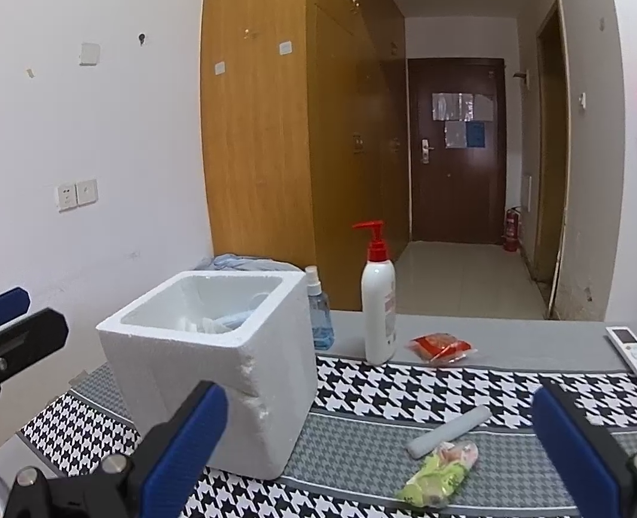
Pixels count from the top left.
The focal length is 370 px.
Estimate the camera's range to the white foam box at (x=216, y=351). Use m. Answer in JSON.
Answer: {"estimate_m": 0.274}
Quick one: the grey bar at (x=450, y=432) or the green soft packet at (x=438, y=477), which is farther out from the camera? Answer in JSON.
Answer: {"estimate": "grey bar"}
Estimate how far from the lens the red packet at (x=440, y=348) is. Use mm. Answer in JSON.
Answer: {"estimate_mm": 482}
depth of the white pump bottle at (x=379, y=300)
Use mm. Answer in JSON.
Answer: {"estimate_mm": 475}
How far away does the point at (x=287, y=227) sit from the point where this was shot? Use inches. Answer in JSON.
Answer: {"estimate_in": 66.1}
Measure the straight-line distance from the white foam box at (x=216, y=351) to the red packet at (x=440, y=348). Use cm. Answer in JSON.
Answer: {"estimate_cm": 33.0}
